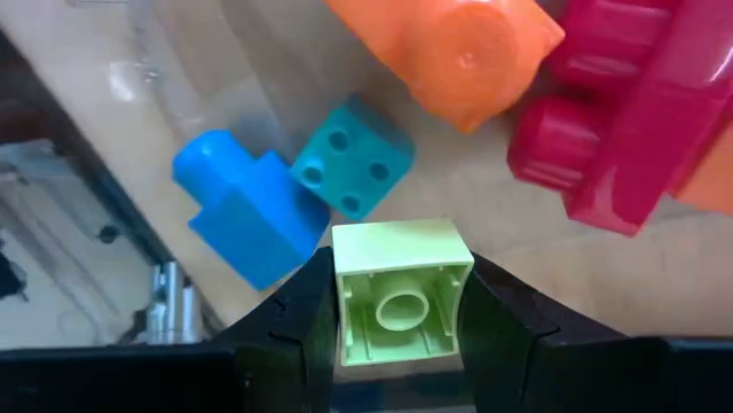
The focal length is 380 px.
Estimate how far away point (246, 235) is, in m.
0.138
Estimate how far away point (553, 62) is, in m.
0.096
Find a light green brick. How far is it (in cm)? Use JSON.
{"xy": [403, 259], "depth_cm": 8.7}
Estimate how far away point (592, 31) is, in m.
0.088
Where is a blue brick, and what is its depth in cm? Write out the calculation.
Position in the image: (260, 221)
Edges: (207, 242), (284, 165)
Span in the image = √((284 - 207)² + (242 - 165)²) = 109 px
True span ≈ 4.1 cm
Depth = focal length · true span / span in the image = 380 · 4.1 / 109 = 14.3 cm
